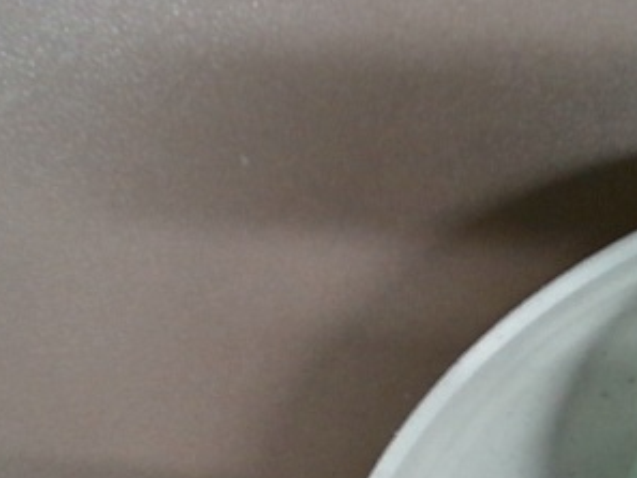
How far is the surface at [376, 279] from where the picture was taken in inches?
6.1 in

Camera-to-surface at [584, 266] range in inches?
5.0 in

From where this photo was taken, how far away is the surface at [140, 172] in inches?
6.0 in

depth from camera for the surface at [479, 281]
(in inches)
6.1 in

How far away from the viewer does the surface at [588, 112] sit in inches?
5.9 in

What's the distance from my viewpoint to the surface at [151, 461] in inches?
6.4 in

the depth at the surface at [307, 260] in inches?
6.1 in

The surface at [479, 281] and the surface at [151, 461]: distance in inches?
2.9 in

